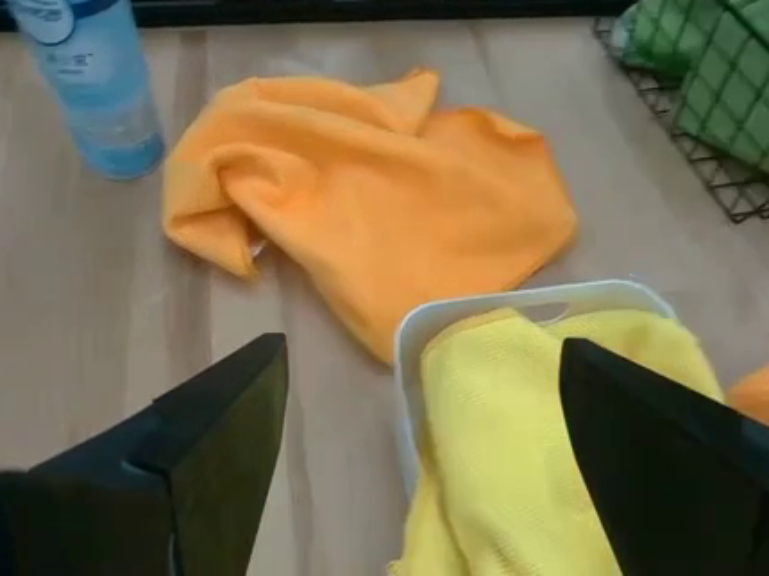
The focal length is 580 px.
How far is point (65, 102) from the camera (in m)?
0.34
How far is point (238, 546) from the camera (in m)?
0.08
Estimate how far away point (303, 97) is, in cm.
40.5
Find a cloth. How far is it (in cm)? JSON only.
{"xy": [405, 194], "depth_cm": 38.0}
